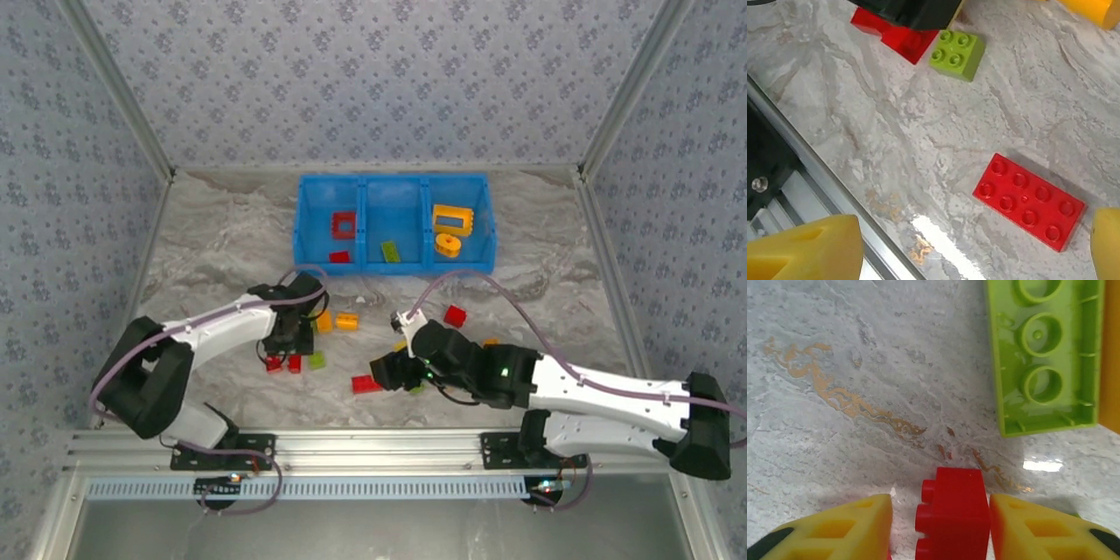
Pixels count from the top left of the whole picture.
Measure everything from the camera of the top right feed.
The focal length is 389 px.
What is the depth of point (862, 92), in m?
0.336
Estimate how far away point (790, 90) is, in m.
0.372
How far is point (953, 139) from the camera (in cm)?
28.7
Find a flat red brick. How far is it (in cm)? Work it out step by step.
Pixel: (1030, 202)
Endpoints: (982, 176), (1074, 229)
Size in the image = sqrt((1074 - 982)^2 + (229 - 176)^2) = 106 px
Actual size: about 6.4 cm
Depth = focal length * actual size / size in the image = 389 * 6.4 / 106 = 23.5 cm
